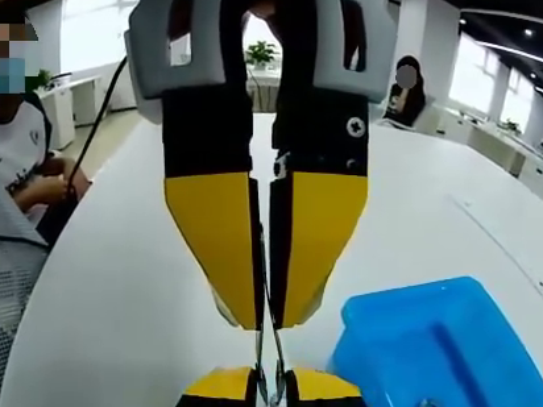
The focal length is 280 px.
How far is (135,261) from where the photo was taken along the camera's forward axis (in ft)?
0.73

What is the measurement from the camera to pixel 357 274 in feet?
0.78

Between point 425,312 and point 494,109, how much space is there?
239.10 inches

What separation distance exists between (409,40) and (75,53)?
16.800ft

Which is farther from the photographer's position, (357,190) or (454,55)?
(454,55)

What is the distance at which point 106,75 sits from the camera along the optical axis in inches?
141.31

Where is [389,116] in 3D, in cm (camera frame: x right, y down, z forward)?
(98.3, -76.6, 214.5)

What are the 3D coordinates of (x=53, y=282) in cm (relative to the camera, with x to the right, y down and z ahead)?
(-19.7, 6.2, 18.6)

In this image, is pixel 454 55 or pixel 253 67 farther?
pixel 454 55

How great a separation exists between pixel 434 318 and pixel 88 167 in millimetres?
2739

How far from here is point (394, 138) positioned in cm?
71.0

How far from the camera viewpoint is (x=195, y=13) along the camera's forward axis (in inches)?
2.41

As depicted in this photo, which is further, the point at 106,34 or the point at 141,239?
the point at 106,34

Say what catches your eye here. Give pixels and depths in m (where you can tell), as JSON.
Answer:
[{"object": "blue container", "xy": [471, 344], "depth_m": 0.150}, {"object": "thin tweezers", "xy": [281, 382]}]

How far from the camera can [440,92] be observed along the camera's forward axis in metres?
3.81

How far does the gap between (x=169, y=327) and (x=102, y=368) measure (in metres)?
0.06

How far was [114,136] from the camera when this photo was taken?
296.0 centimetres

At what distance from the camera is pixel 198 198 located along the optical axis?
0.06m
